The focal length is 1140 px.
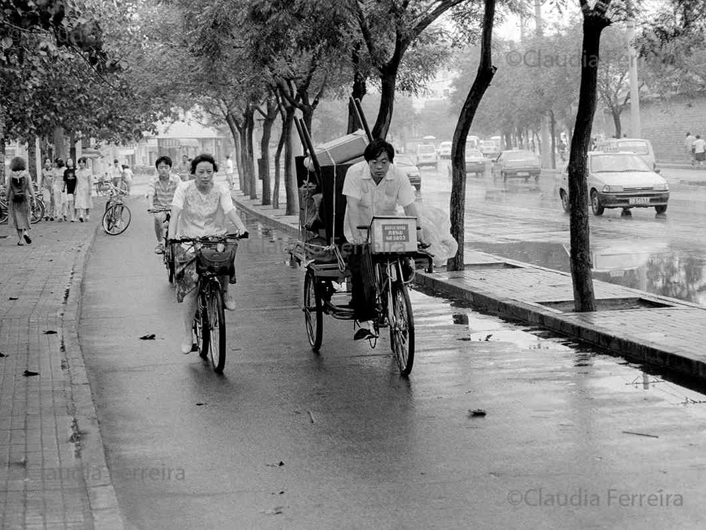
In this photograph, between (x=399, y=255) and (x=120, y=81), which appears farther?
(x=120, y=81)

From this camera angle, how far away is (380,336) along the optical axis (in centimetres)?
1067

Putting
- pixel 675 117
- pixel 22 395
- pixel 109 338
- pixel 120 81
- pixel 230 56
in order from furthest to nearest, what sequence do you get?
pixel 675 117
pixel 120 81
pixel 230 56
pixel 109 338
pixel 22 395

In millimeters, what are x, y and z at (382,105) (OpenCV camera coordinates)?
(485, -2589, 18519)

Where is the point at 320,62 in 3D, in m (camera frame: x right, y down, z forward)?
(-0.68, -4.26, 23.95)

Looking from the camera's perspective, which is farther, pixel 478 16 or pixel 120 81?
pixel 120 81

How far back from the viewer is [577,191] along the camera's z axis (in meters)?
11.1

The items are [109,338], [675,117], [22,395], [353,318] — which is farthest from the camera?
[675,117]

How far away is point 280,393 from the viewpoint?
8.22 m

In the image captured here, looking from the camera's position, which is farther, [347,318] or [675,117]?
[675,117]

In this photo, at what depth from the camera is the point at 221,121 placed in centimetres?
6133

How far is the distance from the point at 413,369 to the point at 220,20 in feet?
42.0

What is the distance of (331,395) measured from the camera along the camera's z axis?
8093 mm

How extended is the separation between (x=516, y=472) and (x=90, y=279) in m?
12.6

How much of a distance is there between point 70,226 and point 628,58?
27.4m

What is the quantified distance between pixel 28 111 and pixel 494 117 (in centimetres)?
4878

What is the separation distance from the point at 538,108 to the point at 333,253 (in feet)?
176

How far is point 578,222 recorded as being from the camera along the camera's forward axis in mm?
11084

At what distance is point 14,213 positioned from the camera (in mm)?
23614

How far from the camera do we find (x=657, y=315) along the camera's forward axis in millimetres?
10650

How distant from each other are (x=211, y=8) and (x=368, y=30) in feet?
14.9

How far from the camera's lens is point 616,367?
8.79 metres

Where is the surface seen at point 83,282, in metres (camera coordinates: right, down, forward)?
(-4.02, 0.26, 16.94)
